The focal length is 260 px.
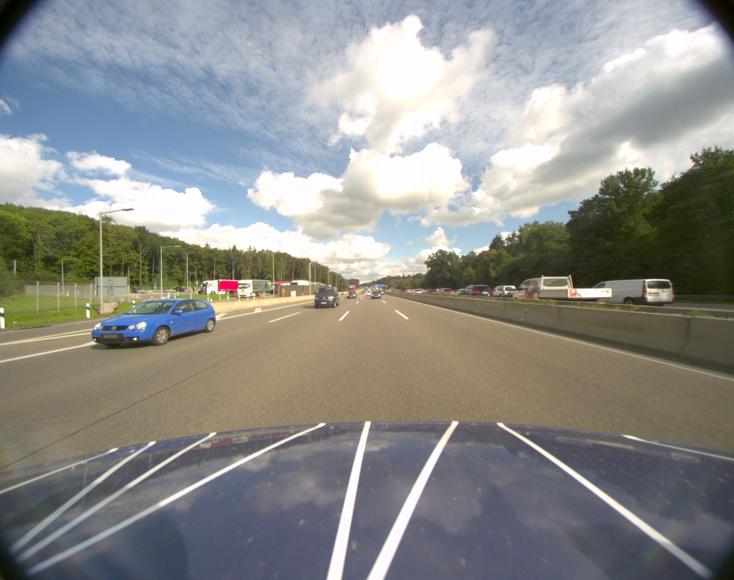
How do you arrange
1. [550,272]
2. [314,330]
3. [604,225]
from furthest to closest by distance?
[550,272] > [604,225] > [314,330]

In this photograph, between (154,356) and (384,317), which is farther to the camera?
(384,317)

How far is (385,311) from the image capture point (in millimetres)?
19649

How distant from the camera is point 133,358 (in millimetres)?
7049

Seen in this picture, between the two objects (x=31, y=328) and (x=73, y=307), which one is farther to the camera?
(x=73, y=307)

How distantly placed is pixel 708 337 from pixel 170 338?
13.3m

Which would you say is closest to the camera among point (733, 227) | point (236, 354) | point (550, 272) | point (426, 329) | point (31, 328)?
point (236, 354)

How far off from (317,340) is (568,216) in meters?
51.7

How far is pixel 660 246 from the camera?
2966 cm

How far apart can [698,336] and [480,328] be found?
5761 millimetres

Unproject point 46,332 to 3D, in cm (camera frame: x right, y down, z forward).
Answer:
(-1633, 199, 1307)

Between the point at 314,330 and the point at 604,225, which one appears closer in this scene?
the point at 314,330

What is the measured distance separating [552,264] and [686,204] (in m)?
19.5

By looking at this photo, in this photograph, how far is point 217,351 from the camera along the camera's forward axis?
7.60 metres

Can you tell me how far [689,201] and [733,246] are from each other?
18.9 ft

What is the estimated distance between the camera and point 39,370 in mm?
6125

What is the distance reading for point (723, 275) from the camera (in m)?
25.0

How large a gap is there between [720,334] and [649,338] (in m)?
1.19

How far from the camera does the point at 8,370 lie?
6189mm

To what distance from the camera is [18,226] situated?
75.1 meters

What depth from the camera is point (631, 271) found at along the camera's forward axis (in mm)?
34140

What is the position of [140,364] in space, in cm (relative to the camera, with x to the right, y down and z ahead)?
(-560, 176, 633)

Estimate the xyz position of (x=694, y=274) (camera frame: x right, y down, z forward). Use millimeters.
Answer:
(34862, -1990, 27549)
